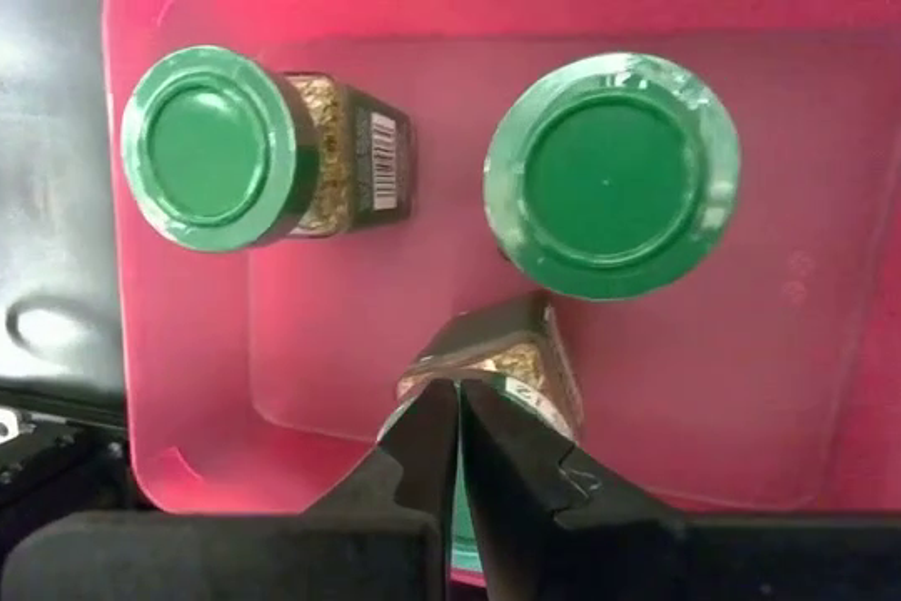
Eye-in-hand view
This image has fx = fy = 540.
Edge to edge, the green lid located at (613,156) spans 1.7in.
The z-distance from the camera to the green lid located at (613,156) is 3.9in.
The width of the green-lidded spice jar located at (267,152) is 1.5in.
